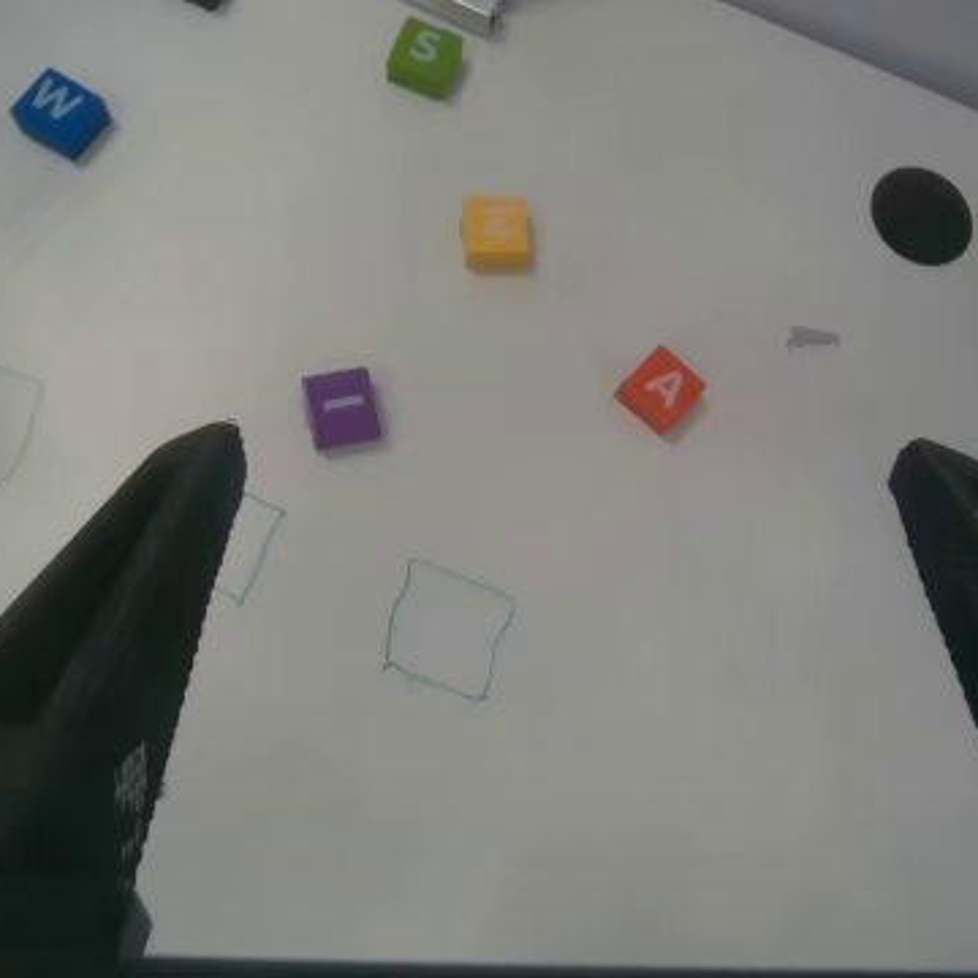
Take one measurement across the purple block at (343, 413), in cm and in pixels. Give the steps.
Actual size ≈ 3.1 cm
Endpoints: (336, 374), (349, 444)
Size in the image = sqrt((349 - 336)^2 + (444 - 374)^2) = 71 px
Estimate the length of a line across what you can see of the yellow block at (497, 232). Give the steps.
Actual size ≈ 3.4 cm
Endpoints: (497, 196), (497, 267)
Size in the image = 267 - 196 = 71 px
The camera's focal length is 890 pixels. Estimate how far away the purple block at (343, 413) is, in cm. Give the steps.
Depth = focal length * actual size / size in the image = 890 * 3.1 / 71 = 38.9 cm
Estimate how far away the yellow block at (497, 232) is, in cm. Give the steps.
Depth = focal length * actual size / size in the image = 890 * 3.4 / 71 = 42.6 cm
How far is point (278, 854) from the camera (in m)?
0.353
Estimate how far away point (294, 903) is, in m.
0.350
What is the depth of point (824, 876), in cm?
38.4
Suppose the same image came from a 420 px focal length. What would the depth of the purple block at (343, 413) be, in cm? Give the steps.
Depth = focal length * actual size / size in the image = 420 * 3.1 / 71 = 18.3 cm
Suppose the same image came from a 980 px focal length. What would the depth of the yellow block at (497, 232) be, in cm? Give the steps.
Depth = focal length * actual size / size in the image = 980 * 3.4 / 71 = 46.9 cm
